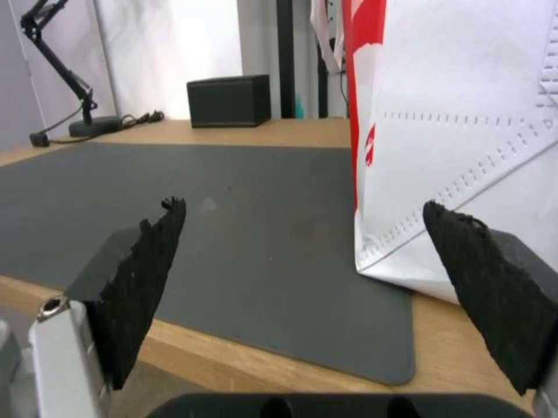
What distance is there between the black box at pixel x=229, y=100 and the bag at pixel x=452, y=82? Report lengths in millimetres. Reply in plain English.
Straight-line distance, the black box at pixel x=229, y=100 to the bag at pixel x=452, y=82: 643 mm.
What's your best estimate of how long the black box is? Report lengths in millimetres. Answer in a sentence.
Taking its longest dimension, the black box measures about 230 mm.
